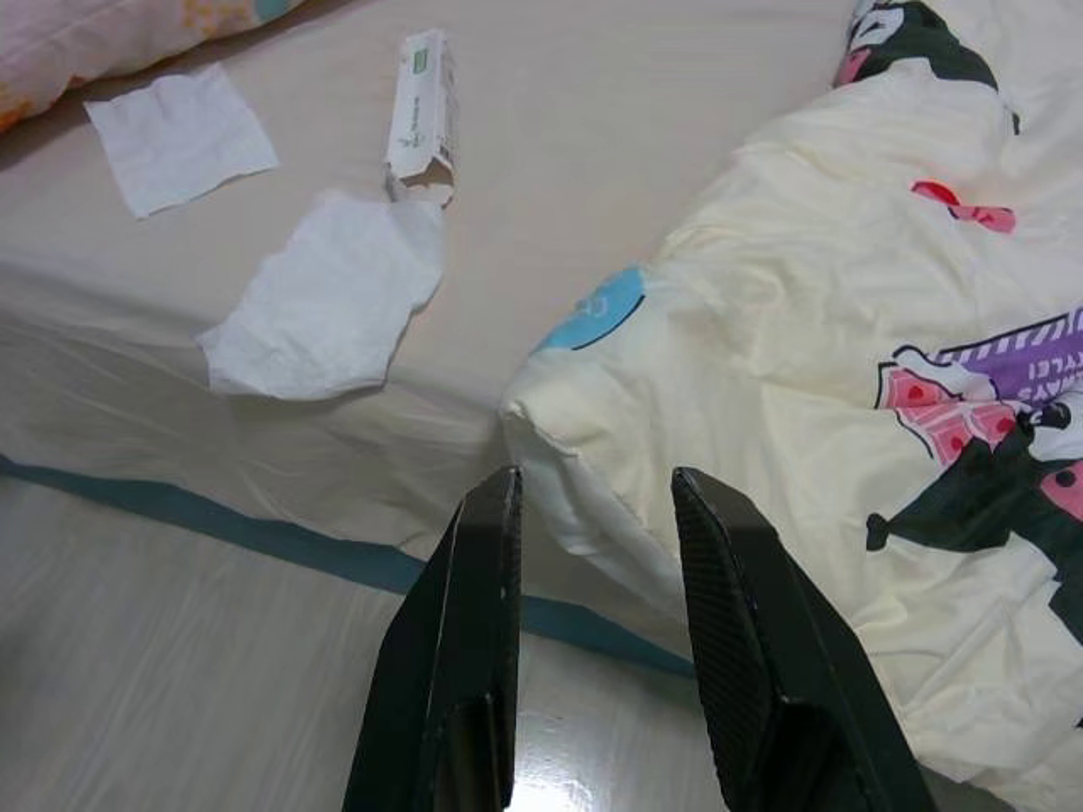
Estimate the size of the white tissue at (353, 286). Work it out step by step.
Physical span ≈ 16.1 cm
Endpoints: (260, 394), (426, 202)
Apparent span = √((426 - 260)² + (394 - 202)²) = 254 px
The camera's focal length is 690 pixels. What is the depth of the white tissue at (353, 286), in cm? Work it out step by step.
Distance = focal length × physical span / apparent span = 690 × 16.1 / 254 = 43.7 cm
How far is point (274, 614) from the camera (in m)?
0.799
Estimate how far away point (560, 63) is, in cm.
55.5
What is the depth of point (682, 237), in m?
0.395
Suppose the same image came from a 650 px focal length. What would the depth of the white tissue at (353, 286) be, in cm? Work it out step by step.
Distance = focal length × physical span / apparent span = 650 × 16.1 / 254 = 41.2 cm
